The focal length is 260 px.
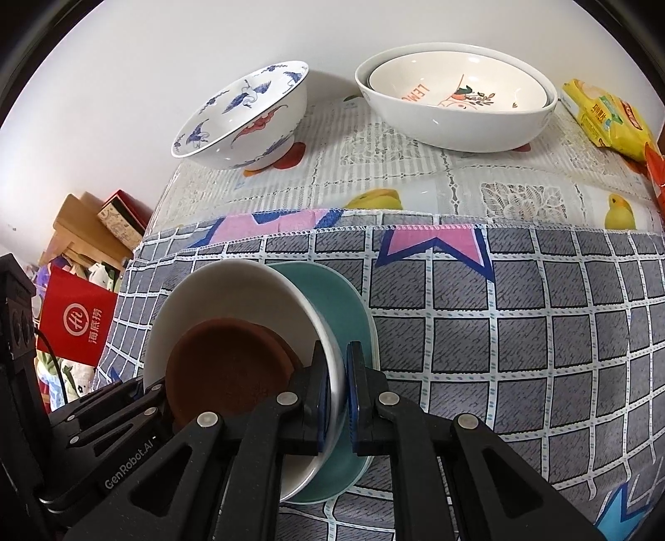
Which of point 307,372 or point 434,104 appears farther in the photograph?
point 434,104

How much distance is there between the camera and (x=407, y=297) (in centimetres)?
15.9

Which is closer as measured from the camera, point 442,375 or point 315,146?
point 442,375

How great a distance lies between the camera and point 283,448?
0.209ft

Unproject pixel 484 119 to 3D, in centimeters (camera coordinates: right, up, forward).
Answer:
(9.9, 11.1, 12.5)

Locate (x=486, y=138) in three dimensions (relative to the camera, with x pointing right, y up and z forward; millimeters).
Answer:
(111, 108, 146)

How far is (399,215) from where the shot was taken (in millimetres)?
178

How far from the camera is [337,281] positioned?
14.4 centimetres

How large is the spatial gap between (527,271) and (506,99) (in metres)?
0.206

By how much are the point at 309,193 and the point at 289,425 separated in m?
0.201

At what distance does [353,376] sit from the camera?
90 mm

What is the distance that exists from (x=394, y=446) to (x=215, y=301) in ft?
0.391

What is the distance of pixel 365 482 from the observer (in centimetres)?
11.6

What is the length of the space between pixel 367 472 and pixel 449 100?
34.6cm

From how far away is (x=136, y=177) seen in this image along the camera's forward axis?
435mm

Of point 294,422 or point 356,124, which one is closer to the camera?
point 294,422

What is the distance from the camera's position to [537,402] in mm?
108

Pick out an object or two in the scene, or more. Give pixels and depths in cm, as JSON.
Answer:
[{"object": "blue-and-red crane-patterned porcelain bowl", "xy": [245, 112], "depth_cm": 28.4}, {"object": "large white bowl", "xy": [457, 125], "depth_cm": 14.0}]
